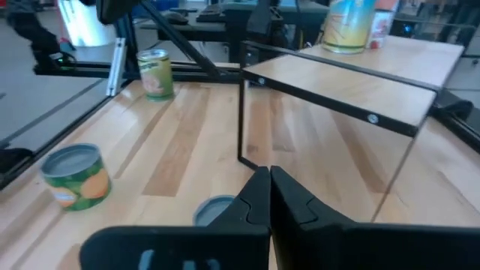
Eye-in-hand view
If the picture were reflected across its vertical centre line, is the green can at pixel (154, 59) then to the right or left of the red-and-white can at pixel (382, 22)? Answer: right
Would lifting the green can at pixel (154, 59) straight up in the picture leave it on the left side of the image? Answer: yes
